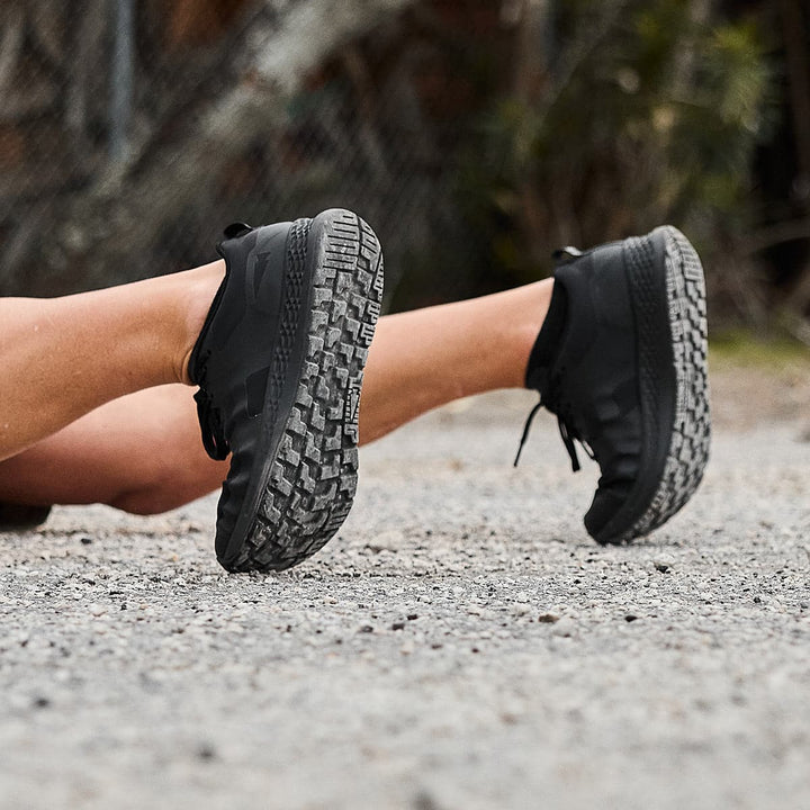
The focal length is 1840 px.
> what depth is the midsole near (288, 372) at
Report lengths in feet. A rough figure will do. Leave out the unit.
4
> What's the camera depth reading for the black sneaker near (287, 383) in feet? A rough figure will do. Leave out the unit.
4
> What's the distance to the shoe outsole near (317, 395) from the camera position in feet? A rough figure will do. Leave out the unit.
4
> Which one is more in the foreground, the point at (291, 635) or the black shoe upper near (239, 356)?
point at (291, 635)
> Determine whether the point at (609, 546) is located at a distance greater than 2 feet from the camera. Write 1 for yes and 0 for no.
1
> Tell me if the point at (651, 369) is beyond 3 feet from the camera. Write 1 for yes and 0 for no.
1
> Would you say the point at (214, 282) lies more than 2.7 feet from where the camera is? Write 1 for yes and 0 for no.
1
